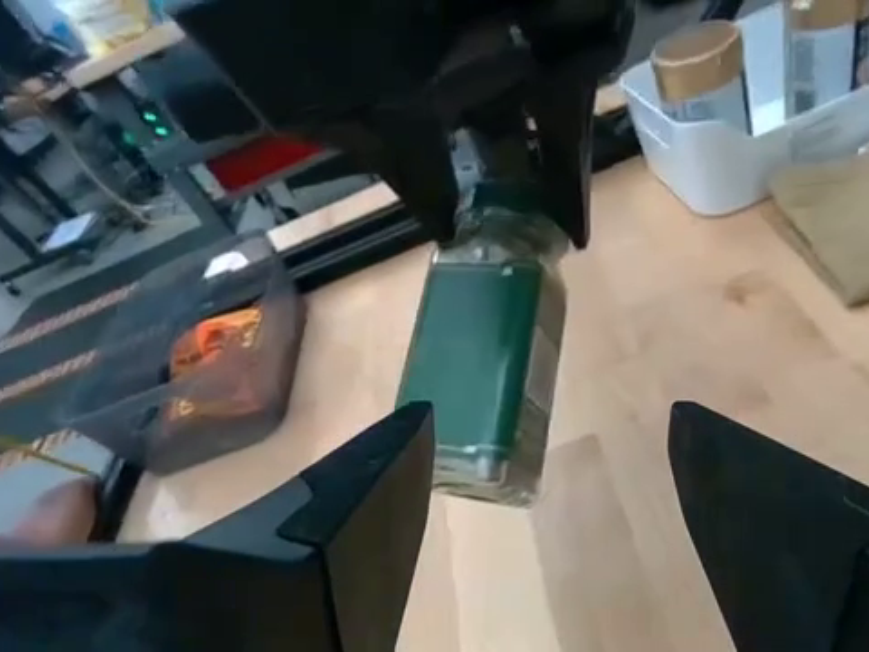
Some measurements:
Horizontal alignment with the green-labelled jar @ x=482, y=370 requires moving which way, left or right?
left
If the hand keeps moving straight where it points, how far until the fingertips are level with the green-labelled jar @ x=482, y=370 in cm? Digits only.
7.1
